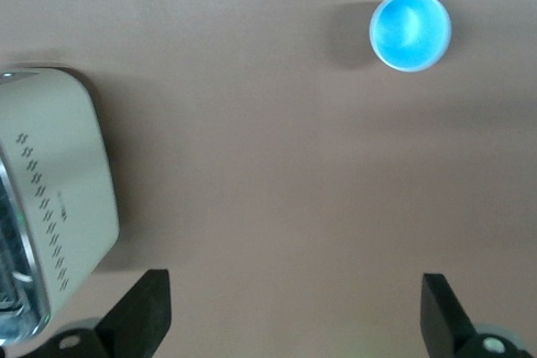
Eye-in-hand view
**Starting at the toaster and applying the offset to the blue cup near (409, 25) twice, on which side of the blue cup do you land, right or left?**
Right.

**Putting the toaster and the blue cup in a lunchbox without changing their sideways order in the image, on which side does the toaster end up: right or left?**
Left.

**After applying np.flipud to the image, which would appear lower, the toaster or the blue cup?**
The blue cup.

